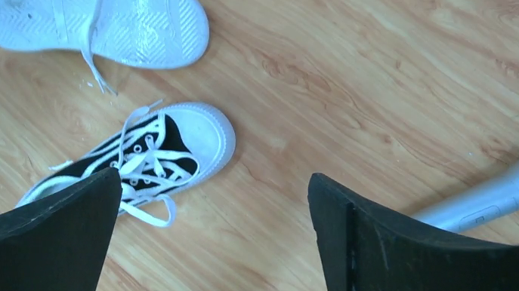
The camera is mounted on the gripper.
Operator: What left-right shift would put the TCP in line with the metal cylinder near [495, 197]? A rough figure will do.
Robot: With respect to the gripper tips, the lateral displacement of the metal cylinder near [495, 197] is 0.25 metres right.
Operator: How far should I advance the hand so its fingertips are level with the metal cylinder near [495, 197]? A rough figure will do.
Robot: The forward offset of the metal cylinder near [495, 197] from the gripper's fingertips along the gripper's pointing direction is 0.06 metres.
